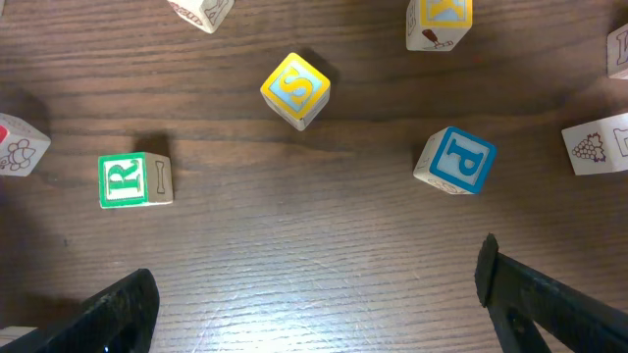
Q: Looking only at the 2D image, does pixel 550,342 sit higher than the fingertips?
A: no
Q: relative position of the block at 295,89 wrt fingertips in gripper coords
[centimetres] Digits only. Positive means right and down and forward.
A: (-0.9, -4.0, 11.3)
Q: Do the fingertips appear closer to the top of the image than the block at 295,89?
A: no
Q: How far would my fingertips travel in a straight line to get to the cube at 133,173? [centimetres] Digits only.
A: 13.6
